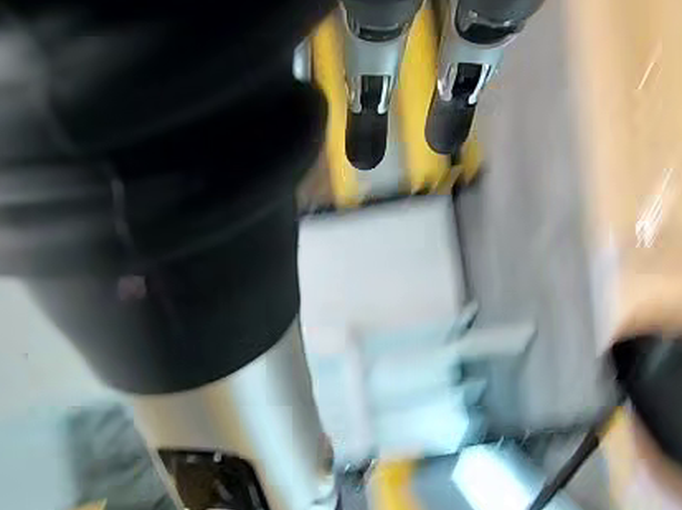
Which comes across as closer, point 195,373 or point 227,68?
point 227,68

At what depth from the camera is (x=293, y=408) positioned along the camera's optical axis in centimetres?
8.6

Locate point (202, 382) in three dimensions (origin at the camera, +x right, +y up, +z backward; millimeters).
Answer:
(-20, -18, -71)

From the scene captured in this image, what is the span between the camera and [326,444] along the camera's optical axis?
0.100m

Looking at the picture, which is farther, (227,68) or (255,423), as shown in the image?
(255,423)

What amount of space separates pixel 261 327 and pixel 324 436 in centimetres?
3.8

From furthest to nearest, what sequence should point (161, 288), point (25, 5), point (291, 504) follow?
point (291, 504)
point (161, 288)
point (25, 5)

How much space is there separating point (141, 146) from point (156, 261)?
14 mm

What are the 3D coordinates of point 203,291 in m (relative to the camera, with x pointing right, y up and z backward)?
(-0.018, -0.005, -0.063)

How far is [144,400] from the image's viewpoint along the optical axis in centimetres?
7.2

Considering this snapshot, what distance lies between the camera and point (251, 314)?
0.070m

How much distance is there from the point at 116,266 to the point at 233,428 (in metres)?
0.035

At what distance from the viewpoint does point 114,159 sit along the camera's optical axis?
0.050m

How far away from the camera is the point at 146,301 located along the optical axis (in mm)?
61

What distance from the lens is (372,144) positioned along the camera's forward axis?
159 mm

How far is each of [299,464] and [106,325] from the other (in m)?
0.045

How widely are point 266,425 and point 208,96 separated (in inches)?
2.15

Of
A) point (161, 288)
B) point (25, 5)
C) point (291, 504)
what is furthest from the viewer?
point (291, 504)

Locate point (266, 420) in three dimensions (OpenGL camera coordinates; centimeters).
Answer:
(-1.2, -2.7, -8.2)

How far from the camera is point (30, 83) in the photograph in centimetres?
4.4

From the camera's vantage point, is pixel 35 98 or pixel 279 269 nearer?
pixel 35 98

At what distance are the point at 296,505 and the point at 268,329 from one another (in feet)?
0.130

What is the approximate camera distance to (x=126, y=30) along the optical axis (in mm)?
43
